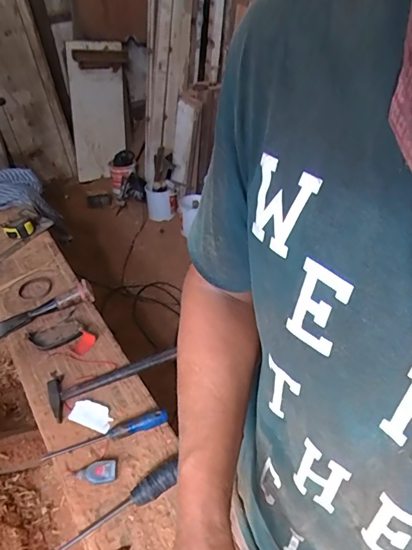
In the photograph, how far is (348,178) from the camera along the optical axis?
9.02 inches

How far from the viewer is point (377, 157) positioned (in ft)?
0.715

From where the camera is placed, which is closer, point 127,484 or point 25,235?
point 127,484

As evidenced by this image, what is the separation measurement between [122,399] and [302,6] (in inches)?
28.50

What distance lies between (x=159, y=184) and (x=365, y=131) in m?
2.393

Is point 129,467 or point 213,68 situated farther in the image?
point 213,68

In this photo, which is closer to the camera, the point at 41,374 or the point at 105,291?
the point at 41,374

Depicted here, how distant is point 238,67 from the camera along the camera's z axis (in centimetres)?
28.0

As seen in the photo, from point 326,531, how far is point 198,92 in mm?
2450

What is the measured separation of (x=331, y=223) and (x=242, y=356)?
0.215 m

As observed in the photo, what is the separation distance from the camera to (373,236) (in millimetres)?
223

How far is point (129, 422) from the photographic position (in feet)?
2.489

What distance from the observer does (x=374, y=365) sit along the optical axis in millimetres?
247

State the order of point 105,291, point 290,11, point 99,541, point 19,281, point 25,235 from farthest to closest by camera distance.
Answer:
point 105,291 > point 25,235 > point 19,281 > point 99,541 > point 290,11

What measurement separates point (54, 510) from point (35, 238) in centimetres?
69.6

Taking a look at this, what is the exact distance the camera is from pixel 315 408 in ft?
0.971

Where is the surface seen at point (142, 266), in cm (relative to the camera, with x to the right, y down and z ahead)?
(-34.9, -4.5, 231.4)

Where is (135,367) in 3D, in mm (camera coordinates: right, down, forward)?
(-141, 185, 845)

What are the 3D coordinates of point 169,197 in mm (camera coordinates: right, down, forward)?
(-225, -473, 2567)

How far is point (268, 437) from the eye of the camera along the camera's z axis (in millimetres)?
380

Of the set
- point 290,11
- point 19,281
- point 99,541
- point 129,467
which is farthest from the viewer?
point 19,281

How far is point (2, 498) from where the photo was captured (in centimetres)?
84.3

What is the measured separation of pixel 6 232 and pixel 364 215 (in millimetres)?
1169
